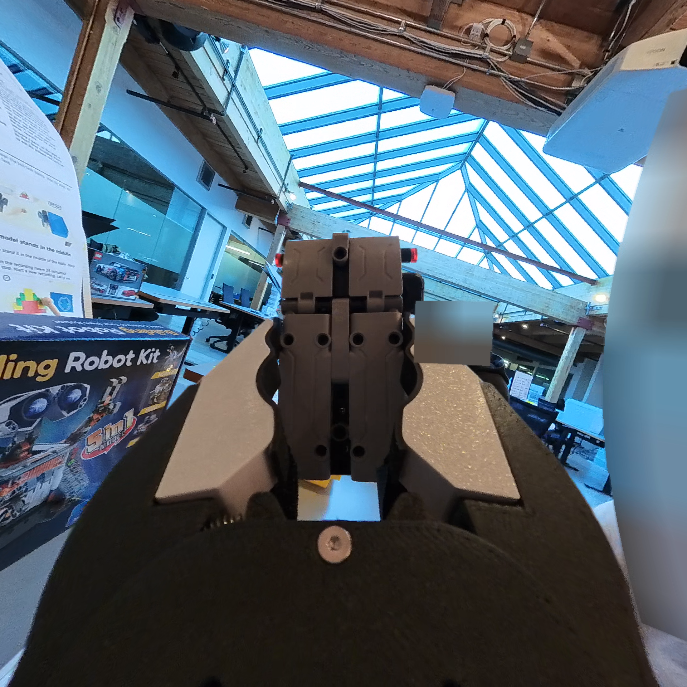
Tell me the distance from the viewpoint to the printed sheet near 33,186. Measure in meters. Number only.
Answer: 0.329
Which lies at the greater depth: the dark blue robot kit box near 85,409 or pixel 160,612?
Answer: dark blue robot kit box near 85,409
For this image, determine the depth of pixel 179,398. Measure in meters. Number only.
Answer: 0.086
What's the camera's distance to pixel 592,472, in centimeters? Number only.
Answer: 473.5
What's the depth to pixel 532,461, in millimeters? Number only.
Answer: 68
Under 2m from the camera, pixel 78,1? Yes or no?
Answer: no
